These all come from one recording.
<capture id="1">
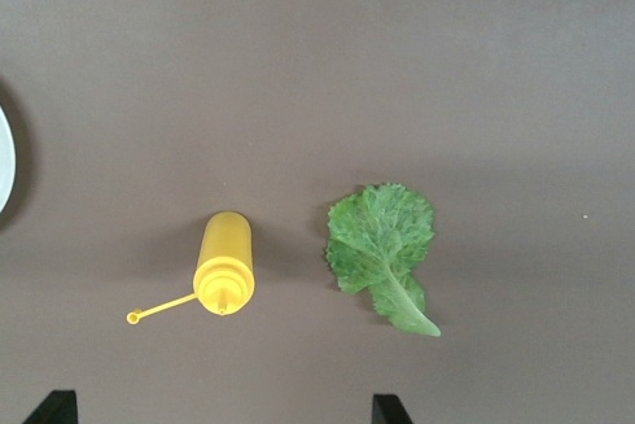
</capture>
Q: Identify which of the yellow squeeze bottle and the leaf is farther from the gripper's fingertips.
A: the leaf
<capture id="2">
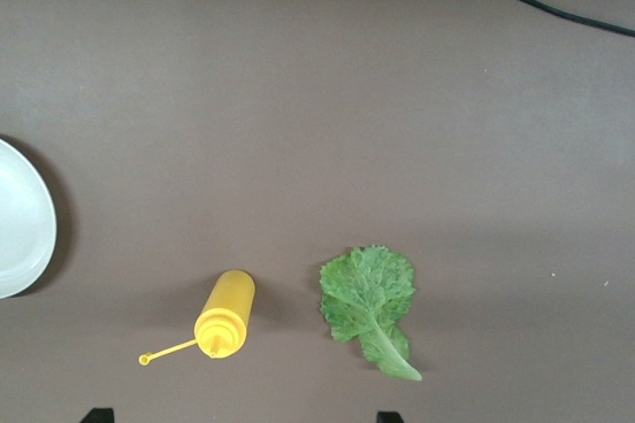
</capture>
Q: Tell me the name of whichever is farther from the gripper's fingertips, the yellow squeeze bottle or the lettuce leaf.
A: the lettuce leaf
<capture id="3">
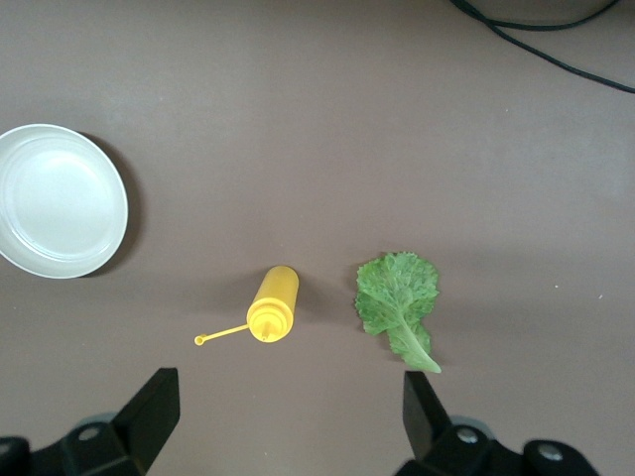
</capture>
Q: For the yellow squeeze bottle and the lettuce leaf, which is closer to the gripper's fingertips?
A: the yellow squeeze bottle
